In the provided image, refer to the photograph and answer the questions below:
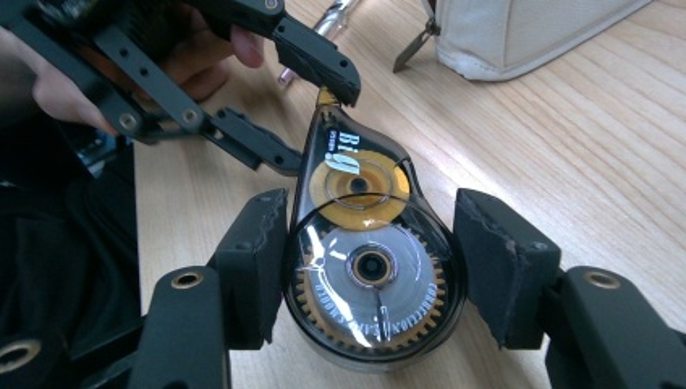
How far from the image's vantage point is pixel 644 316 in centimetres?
5.4

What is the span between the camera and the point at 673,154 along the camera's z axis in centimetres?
11.3

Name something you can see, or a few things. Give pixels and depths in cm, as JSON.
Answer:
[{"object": "correction tape dispenser", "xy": [368, 268], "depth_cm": 8.1}]

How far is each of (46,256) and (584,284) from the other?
13.40 inches

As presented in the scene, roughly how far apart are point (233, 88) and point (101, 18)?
0.291 ft

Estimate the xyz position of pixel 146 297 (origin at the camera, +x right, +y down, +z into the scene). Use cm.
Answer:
(-8.4, 4.4, 14.9)

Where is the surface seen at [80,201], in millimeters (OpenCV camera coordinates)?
(-242, 7, 322)

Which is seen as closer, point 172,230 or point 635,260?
point 635,260

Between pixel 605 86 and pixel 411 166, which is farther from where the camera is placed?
pixel 605 86

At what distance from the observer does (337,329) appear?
0.249ft

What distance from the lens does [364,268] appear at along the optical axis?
3.19 inches

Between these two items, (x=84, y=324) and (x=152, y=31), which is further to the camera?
(x=84, y=324)

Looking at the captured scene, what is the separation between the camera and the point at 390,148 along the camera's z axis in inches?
4.04

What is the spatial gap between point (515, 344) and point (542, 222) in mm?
58

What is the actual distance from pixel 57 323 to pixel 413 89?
0.895ft

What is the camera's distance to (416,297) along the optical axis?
77 millimetres

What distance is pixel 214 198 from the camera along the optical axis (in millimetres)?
170

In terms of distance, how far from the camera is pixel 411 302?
3.03 inches
